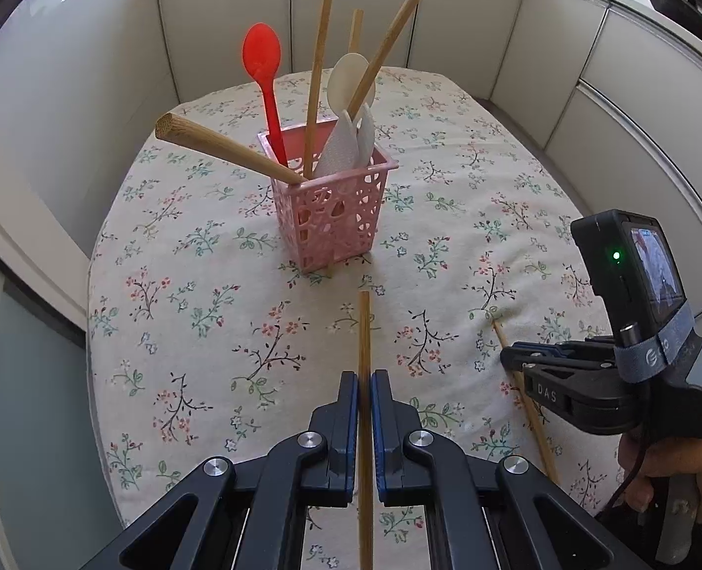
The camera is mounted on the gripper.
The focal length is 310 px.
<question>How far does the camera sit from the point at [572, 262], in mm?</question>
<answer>Maybe 292mm.</answer>
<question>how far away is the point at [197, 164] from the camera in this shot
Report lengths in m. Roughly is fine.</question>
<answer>Roughly 0.34m from the viewpoint.</answer>
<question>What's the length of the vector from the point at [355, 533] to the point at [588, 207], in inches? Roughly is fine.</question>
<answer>It's about 41in.</answer>
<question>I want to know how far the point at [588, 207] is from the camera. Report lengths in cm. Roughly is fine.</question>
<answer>Looks like 73cm.</answer>
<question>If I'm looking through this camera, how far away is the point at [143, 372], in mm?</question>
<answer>The camera is 205mm from the point at [143, 372].</answer>
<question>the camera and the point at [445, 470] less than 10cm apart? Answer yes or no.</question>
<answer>Yes.</answer>
